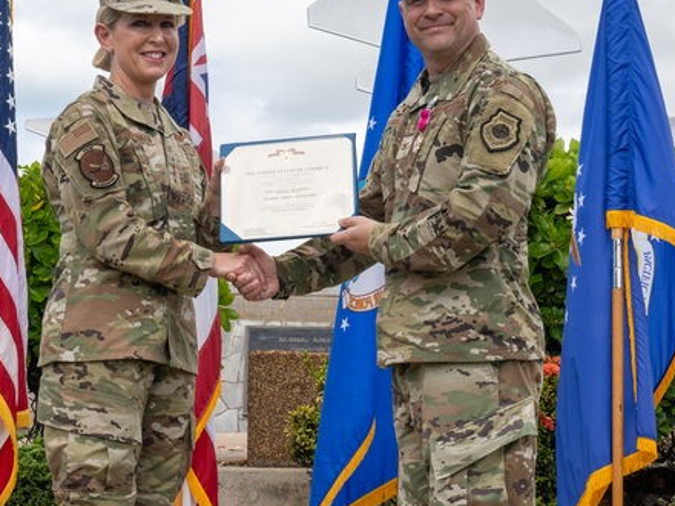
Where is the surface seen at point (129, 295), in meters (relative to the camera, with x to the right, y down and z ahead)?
(-0.61, 0.12, 4.29)

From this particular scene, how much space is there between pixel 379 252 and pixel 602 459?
177cm

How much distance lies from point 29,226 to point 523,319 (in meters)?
3.96

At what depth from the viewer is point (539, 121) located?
170 inches

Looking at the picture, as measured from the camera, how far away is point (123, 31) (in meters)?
4.44

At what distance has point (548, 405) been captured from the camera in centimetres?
733

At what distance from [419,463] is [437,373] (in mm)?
289

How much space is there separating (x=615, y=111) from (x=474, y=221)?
76.0 inches

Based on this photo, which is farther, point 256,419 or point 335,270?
point 256,419

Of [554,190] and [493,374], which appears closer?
[493,374]

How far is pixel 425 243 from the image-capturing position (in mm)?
4094

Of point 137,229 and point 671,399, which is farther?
point 671,399

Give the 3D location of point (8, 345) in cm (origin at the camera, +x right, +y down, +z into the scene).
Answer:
(-126, 36, 563)

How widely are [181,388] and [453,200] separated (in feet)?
3.36

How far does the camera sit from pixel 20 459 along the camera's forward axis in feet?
19.8

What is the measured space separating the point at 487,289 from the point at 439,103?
1.89ft

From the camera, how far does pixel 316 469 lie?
591 centimetres

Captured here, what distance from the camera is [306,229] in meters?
4.36

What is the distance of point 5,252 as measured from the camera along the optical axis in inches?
225

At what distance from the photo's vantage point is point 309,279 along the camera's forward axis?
4.62 m

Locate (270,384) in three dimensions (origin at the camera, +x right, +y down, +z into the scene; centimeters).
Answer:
(-37, 73, 818)

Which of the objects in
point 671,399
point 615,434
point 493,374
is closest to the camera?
point 493,374

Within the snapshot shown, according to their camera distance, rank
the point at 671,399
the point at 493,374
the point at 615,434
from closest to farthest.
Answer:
the point at 493,374 → the point at 615,434 → the point at 671,399
